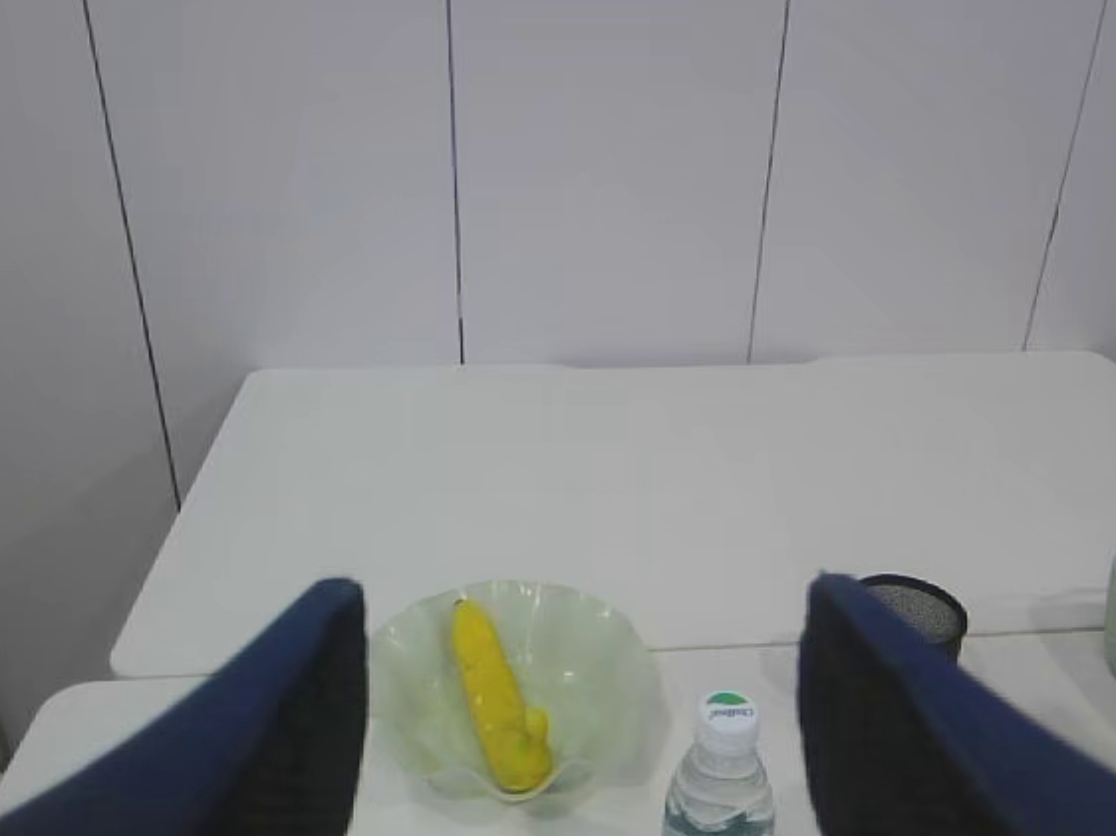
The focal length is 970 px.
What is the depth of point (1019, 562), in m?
0.946
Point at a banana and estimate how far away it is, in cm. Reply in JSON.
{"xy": [513, 729], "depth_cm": 66.3}
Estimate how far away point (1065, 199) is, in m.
1.325
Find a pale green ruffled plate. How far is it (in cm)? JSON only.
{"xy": [578, 660], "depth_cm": 77.8}
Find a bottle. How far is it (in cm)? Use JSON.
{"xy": [719, 807], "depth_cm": 51.2}
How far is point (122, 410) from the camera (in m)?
1.326
